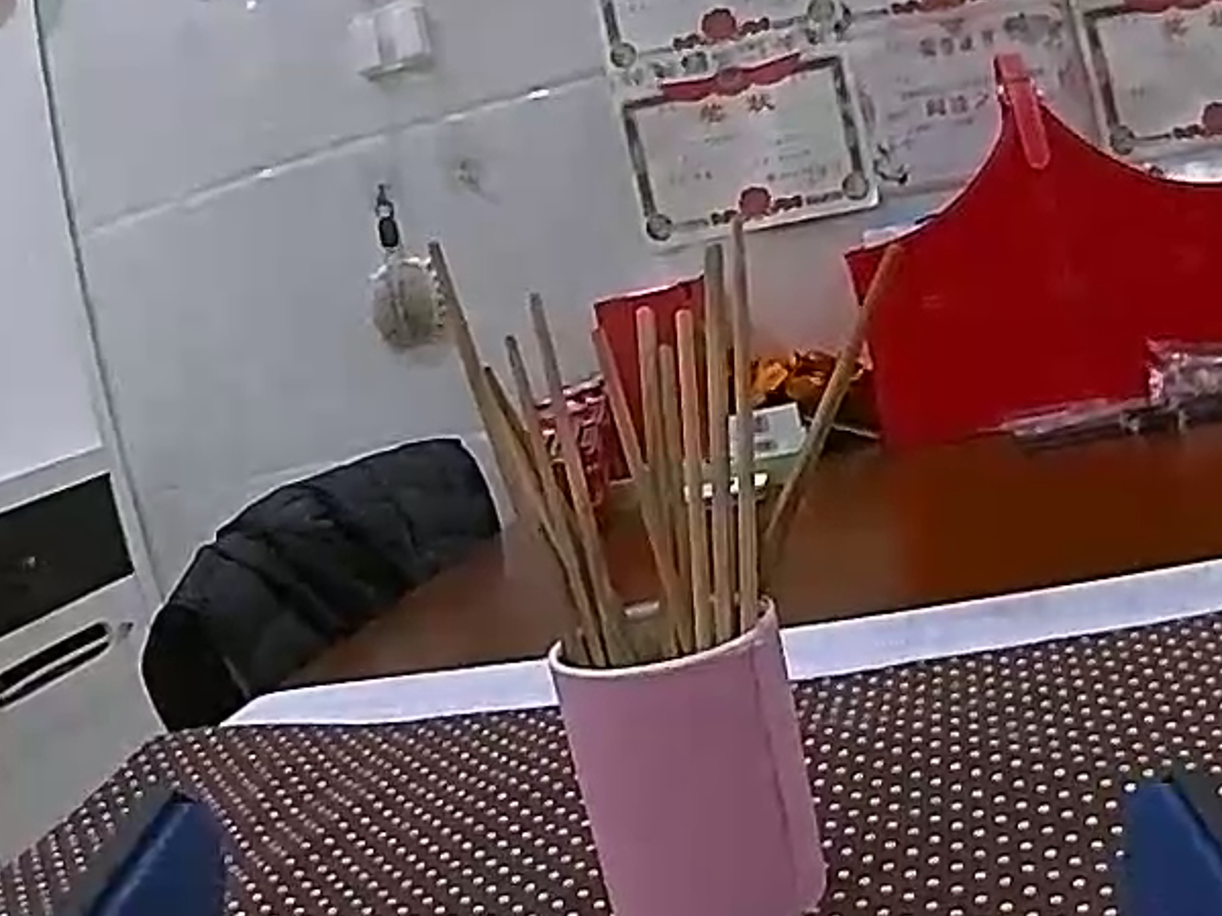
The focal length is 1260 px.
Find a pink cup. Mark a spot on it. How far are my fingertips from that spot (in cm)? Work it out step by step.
Where the fingertips would meet: at (688, 795), depth ≈ 12.9 cm
Pink cup: at (688, 751), depth ≈ 39.9 cm
Ahead = object depth - fingertip depth = 39.9 - 12.9 = 27.0 cm
Right of the fingertips ≈ 0.2 cm
Down from the fingertips ≈ 6.1 cm
Straight-line distance = sqrt(ahead^2 + right^2 + down^2) = sqrt(27.0^2 + 0.2^2 + 6.1^2) = 27.7 cm
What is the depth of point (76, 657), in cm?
151.8
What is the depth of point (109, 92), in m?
1.579
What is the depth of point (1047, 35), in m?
1.309
